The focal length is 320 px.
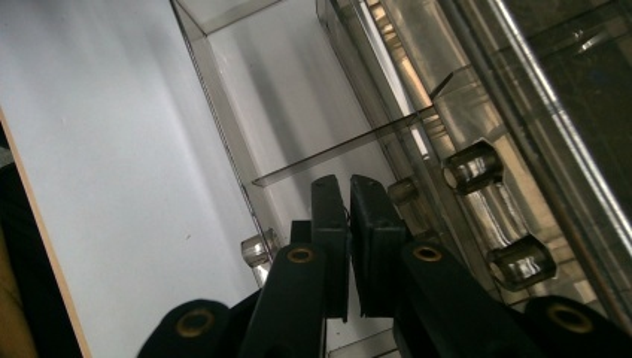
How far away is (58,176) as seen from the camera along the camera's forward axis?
0.173 m

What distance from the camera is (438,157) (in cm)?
10.7

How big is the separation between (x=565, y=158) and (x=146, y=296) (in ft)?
0.595

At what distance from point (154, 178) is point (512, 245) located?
0.163 metres

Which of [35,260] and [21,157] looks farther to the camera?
[35,260]

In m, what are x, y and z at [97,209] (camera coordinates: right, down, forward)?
(-0.115, 0.016, 0.171)

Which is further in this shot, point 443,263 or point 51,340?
point 51,340

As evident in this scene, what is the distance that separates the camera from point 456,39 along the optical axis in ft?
0.241

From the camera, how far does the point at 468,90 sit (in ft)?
0.252

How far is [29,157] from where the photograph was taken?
0.575 feet

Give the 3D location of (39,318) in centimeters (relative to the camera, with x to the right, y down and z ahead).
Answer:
(-18.8, 9.5, 22.0)

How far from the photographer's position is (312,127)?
0.555 feet

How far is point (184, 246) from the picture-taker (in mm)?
167

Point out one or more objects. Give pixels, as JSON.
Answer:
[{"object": "thin clear divider", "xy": [343, 149]}]

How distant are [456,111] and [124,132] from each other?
16.6cm

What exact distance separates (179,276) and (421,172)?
129 millimetres

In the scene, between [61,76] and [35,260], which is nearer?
[61,76]

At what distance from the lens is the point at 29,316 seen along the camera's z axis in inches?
8.54
